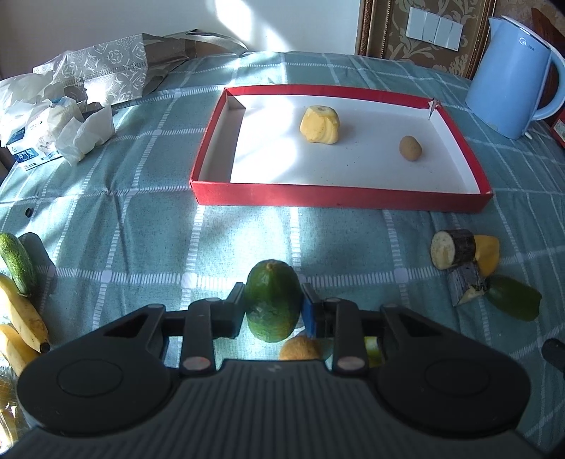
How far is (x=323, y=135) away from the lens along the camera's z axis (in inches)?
10.93

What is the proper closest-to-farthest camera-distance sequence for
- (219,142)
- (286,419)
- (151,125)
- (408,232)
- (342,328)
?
(286,419) < (342,328) < (408,232) < (219,142) < (151,125)

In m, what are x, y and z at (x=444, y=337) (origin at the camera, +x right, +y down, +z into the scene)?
(0.052, 0.035, 0.063)

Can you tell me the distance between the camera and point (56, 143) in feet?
0.812

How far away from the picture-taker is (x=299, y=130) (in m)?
0.297

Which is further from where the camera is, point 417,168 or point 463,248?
point 417,168

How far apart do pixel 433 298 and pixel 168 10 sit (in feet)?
2.705

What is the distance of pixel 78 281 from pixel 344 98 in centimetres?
39.4

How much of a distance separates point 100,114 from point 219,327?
350mm

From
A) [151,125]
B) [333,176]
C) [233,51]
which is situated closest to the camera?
[333,176]

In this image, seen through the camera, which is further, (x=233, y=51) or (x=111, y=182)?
(x=233, y=51)

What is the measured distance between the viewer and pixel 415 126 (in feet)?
1.042

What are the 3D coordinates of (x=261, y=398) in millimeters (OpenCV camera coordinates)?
(-3, 39, 50)

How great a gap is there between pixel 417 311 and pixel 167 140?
340mm

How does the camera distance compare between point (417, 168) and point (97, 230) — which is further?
point (417, 168)

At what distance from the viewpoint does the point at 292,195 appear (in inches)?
9.04

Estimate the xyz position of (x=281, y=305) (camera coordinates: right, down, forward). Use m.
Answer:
(0.004, 0.041, 0.128)

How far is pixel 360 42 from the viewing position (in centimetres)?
50.6

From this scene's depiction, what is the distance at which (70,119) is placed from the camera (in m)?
0.313

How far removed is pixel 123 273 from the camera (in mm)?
211

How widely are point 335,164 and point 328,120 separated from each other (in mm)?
49

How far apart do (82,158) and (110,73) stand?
176 millimetres

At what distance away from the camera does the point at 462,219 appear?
23.6 centimetres
